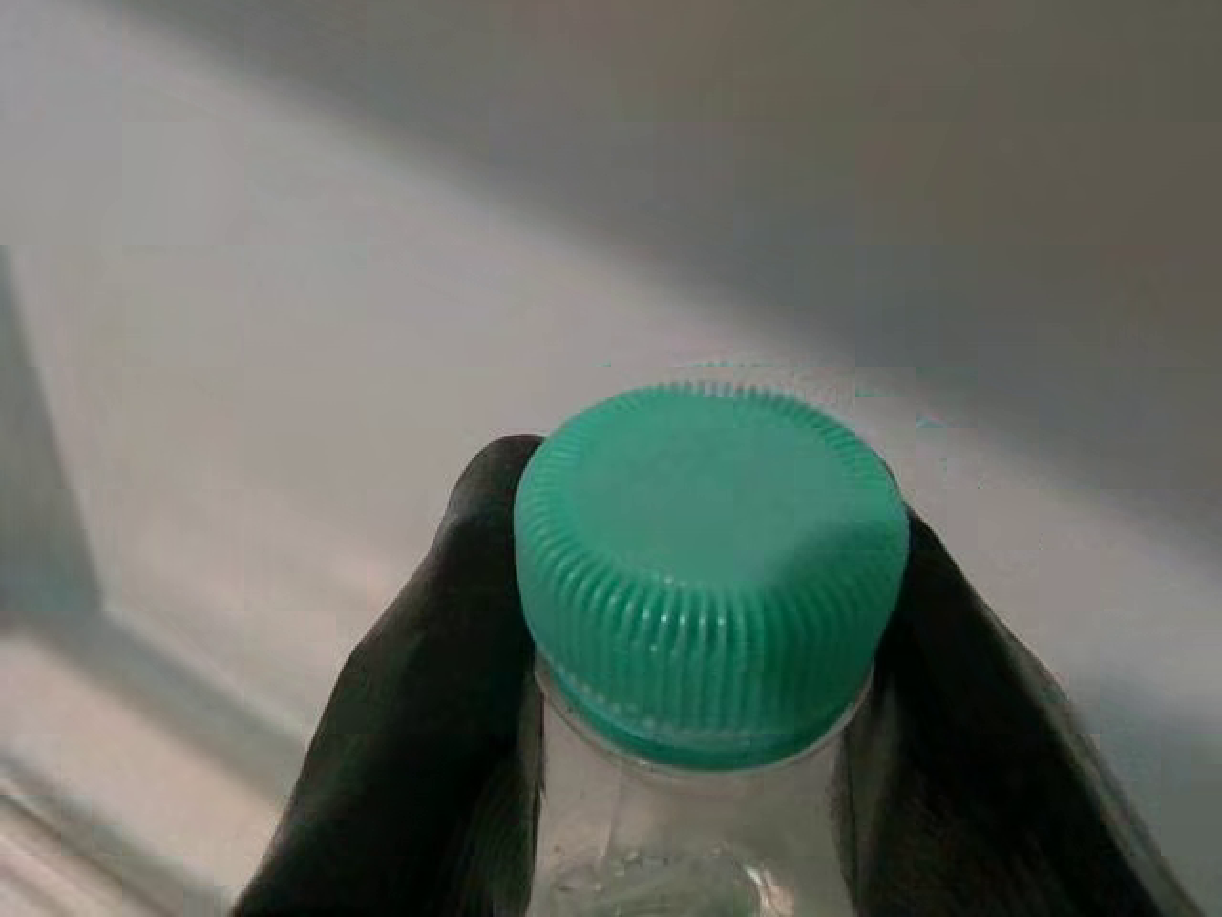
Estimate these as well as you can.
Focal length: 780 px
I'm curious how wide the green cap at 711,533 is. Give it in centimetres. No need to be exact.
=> 3 centimetres
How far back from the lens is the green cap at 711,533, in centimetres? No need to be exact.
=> 6 centimetres
